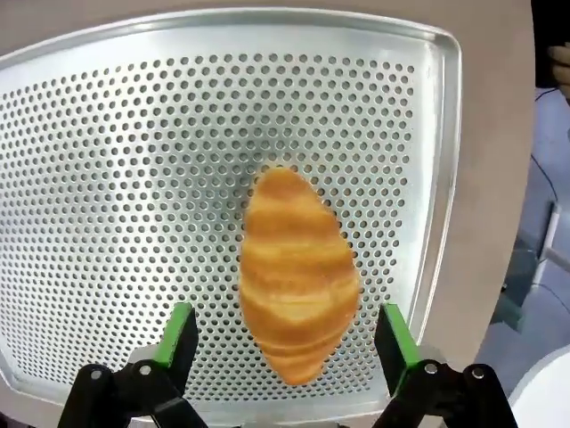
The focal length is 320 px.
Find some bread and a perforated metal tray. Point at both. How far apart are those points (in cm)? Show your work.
Bread: pixel (297, 270), depth ~ 15.5 cm
Perforated metal tray: pixel (107, 178), depth ~ 17.4 cm
Offset in the image plane ~ 12.5 cm
Depth offset = 17.4 - 15.5 = 1.9 cm
Total distance = sqrt(offset in the image plane**2 + depth offset**2) = sqrt(12.5**2 + 1.9**2) = 12.6 cm
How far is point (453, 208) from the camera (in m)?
0.20
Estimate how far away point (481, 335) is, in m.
0.24
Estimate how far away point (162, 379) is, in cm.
8.5
